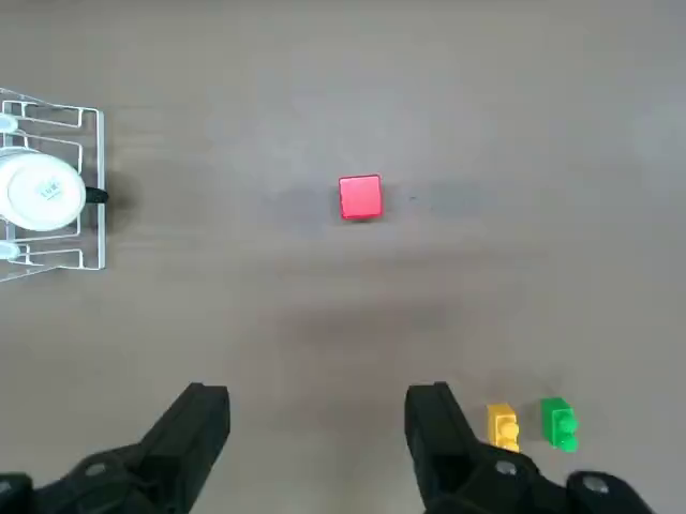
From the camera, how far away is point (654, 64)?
22.84 inches

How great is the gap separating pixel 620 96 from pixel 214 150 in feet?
1.914

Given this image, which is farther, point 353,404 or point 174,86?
point 353,404

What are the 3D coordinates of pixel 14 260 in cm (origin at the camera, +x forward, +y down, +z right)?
(60.5, -0.1, -48.9)

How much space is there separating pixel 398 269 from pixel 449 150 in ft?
0.614

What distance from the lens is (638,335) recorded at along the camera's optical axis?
642mm

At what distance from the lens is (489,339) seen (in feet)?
2.099

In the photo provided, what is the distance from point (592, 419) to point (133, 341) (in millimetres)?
737

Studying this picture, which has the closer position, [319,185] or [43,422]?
[319,185]

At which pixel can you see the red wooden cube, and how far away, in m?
[359, 196], 0.503 m

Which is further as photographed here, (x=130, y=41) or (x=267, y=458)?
(x=267, y=458)

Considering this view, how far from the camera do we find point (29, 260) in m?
0.608

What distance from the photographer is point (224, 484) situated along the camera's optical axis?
67.2cm

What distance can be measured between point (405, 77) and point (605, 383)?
565mm

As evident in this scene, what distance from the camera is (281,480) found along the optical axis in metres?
0.673

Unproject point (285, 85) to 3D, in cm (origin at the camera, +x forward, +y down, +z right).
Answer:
(57.9, -24.8, -8.5)

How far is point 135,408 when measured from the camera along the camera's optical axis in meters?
0.650

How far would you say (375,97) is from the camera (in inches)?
22.91
